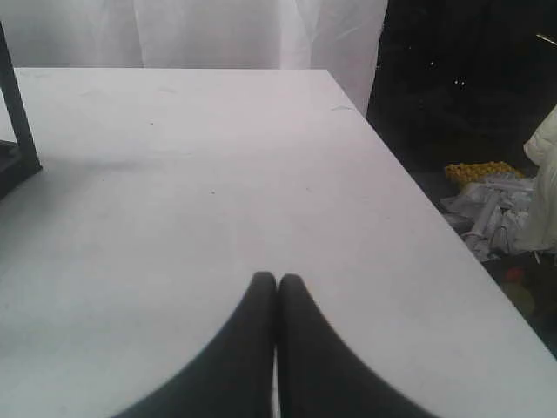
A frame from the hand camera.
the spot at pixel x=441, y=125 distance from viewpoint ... 1750 millimeters
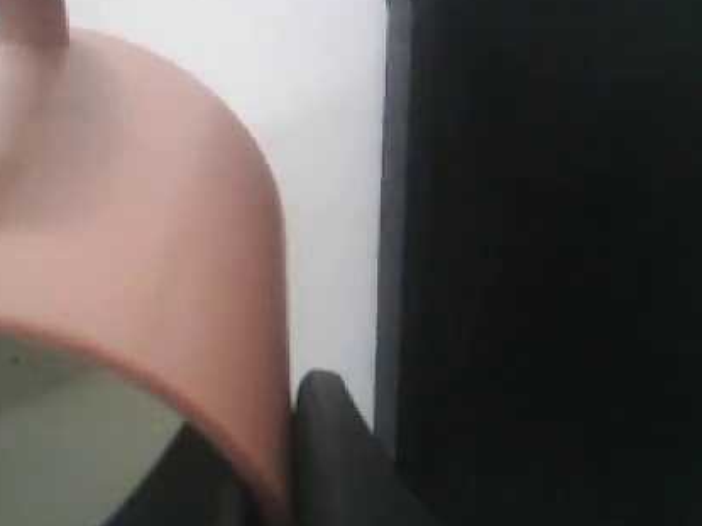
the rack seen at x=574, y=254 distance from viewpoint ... 293 millimeters
